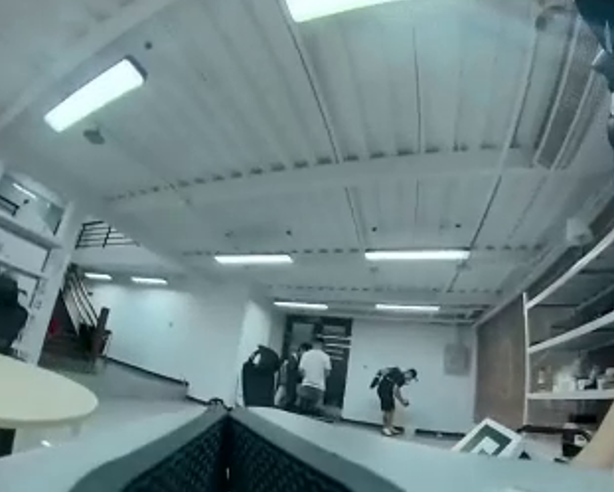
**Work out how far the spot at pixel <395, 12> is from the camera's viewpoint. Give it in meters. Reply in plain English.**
From the lens, the spot at pixel <395, 12> is about 1.547 m away.

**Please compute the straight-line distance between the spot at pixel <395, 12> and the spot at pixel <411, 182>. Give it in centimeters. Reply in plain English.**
The actual distance between the spot at pixel <395, 12> and the spot at pixel <411, 182> is close to 169.7 cm.

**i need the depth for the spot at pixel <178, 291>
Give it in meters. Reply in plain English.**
In this image, the depth of the spot at pixel <178, 291> is roughly 5.847 m.

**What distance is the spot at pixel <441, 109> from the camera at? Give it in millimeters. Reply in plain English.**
The spot at pixel <441, 109> is at a depth of 2181 mm.

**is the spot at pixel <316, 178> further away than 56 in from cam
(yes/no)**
yes

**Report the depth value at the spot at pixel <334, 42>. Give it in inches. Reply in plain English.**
Relative to the camera, the spot at pixel <334, 42> sits at a depth of 69.3 in.

